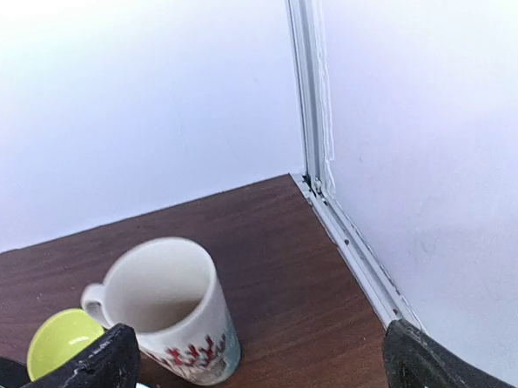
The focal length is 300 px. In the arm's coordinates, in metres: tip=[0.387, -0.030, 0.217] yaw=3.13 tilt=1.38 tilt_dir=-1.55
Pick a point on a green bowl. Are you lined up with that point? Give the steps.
Green bowl: pixel (70, 331)
Where the gripper would land if lowered vertically: below the image
Error right in the image ≈ -0.261 m
Error up in the image ≈ 0.087 m
Image right, in the arm's axes = (cos(yaw), sin(yaw)) = (cos(3.13), sin(3.13)) = (-1.000, 0.012)
Image up, in the arm's axes = (-sin(yaw), cos(yaw)) = (-0.012, -1.000)
Move = error right × image right + error up × image up = -0.261 × (-1.000, 0.012) + 0.087 × (-0.012, -1.000) = (0.260, -0.090) m
Target = tip + move = (0.387, -0.030) + (0.260, -0.090) = (0.647, -0.120) m
Length of the move = √(0.260² + (-0.090)²) = 0.275 m
Lined up (within 0.02 m)? 0.275 ≥ 0.02, so no
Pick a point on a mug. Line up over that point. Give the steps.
Mug: pixel (160, 290)
Where the gripper would land if lowered vertically: below the image
Error right in the image ≈ -0.104 m
Error up in the image ≈ 0.102 m
Image right, in the arm's axes = (cos(yaw), sin(yaw)) = (cos(3.13), sin(3.13)) = (-1.000, 0.012)
Image up, in the arm's axes = (-sin(yaw), cos(yaw)) = (-0.012, -1.000)
Move = error right × image right + error up × image up = -0.104 × (-1.000, 0.012) + 0.102 × (-0.012, -1.000) = (0.103, -0.103) m
Target = tip + move = (0.387, -0.030) + (0.103, -0.103) = (0.490, -0.133) m
Length of the move = √(0.103² + (-0.103)²) = 0.146 m
Already lined up (within 0.02 m)? 0.146 ≥ 0.02, so no
